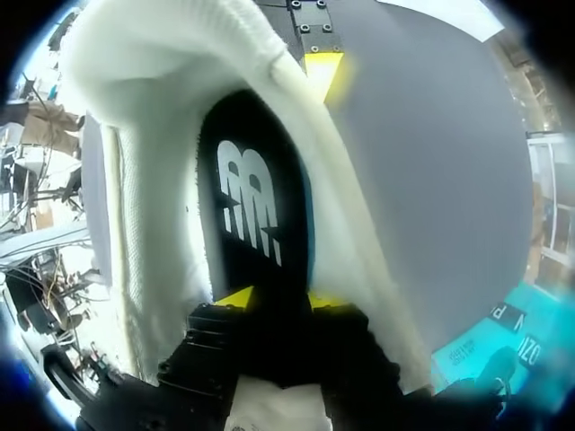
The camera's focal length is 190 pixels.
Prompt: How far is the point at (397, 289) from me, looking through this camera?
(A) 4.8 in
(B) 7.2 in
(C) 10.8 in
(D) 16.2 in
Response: (A) 4.8 in

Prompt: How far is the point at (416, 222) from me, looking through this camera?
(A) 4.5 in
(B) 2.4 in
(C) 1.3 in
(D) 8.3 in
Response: (A) 4.5 in

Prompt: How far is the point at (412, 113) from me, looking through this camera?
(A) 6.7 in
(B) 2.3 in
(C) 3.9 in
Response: (C) 3.9 in

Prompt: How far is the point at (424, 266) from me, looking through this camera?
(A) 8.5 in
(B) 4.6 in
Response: (B) 4.6 in

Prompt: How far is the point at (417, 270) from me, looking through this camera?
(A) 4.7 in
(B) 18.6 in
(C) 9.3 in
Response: (A) 4.7 in

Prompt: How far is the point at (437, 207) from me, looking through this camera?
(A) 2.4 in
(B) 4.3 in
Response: (B) 4.3 in

